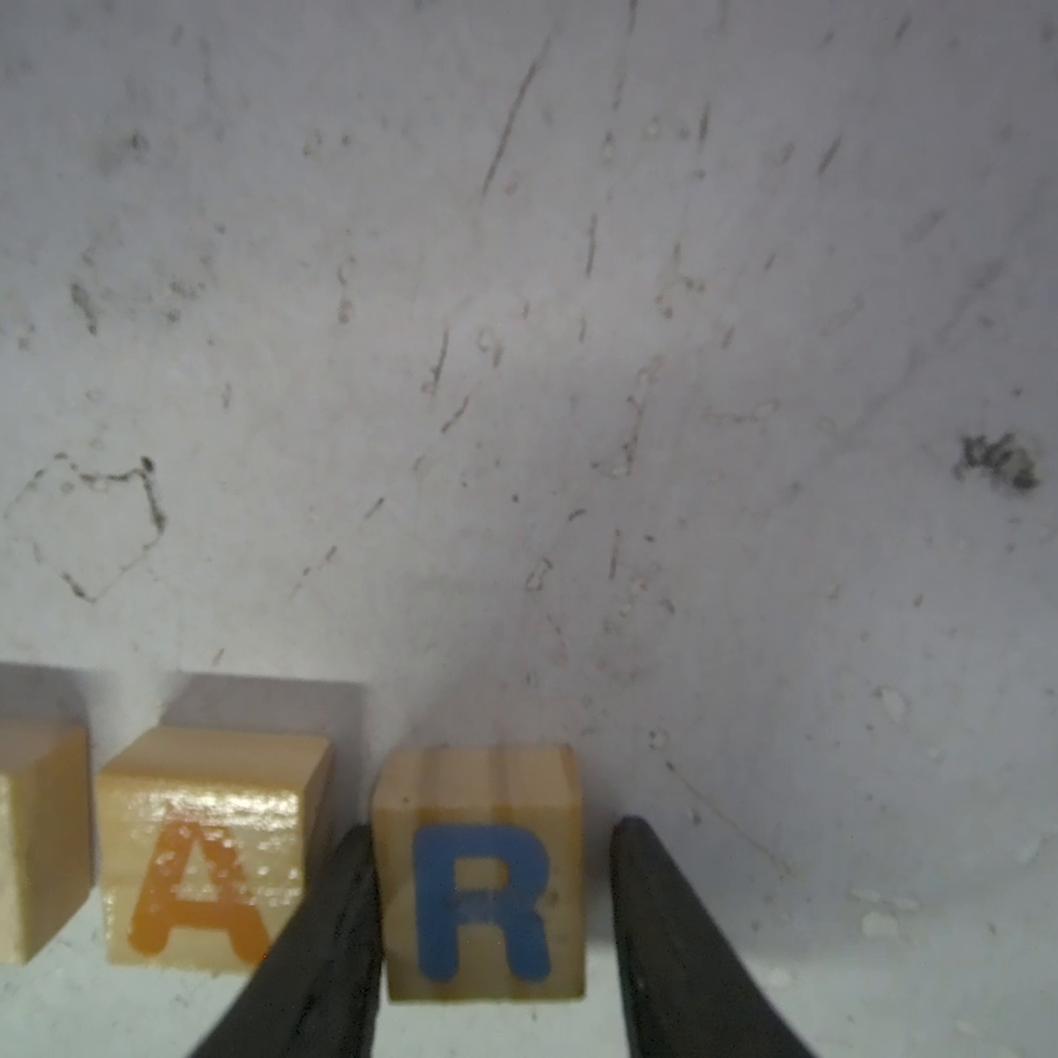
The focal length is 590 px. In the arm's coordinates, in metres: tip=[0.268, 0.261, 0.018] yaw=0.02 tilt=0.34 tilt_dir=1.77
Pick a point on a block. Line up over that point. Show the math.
Block: pixel (477, 813)
Where the gripper would land: (496, 858)
Error right in the picture ≈ -0.002 m
Error up in the picture ≈ 0.014 m
Picture right, in the arm's axes = (cos(yaw), sin(yaw)) = (cos(0.02), sin(0.02)) = (1.000, 0.020)
Picture up, in the arm's axes = (-sin(yaw), cos(yaw)) = (-0.020, 1.000)
Move = error right · picture right + error up · picture up = -0.002 · (1.000, 0.020) + 0.014 · (-0.020, 1.000) = (-0.002, 0.014) m
Goal = tip + move = (0.268, 0.261) + (-0.002, 0.014) = (0.266, 0.275) m
Distance to move = √((-0.002)² + 0.014²) = 0.014 m
Lined up before moving (within 0.02 m)? 0.014 < 0.02, so yes
